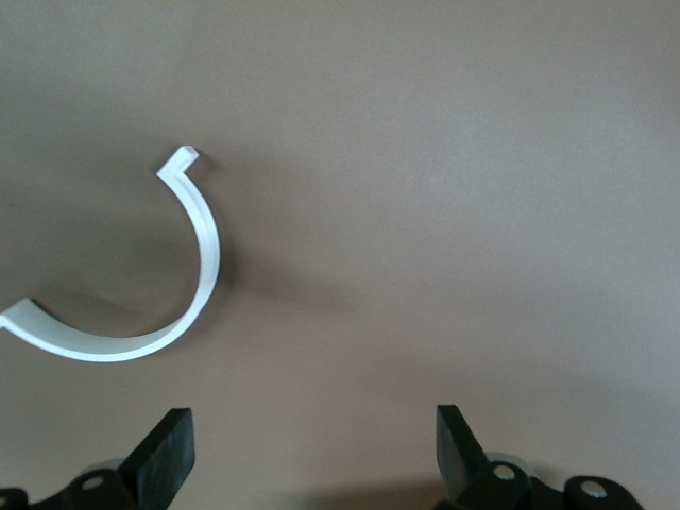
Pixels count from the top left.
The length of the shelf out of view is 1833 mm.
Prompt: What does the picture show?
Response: A white curved strip lies on a plain greyish-beige surface, with two black gripper fingers at the bottom edge.

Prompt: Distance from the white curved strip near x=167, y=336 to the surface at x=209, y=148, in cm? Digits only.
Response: 14.1

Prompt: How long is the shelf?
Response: The shelf is 1833 mm long.

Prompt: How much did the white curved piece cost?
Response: The photo can't tell me its price.

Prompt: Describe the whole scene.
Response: A plain greyish-beige surface fills the view, with soft shadows across it. A white, C-like curved piece with a bent end sits on the left, partly reaching the edge of the photo. Two black gripper fingers with round fasteners come in from the bottom.

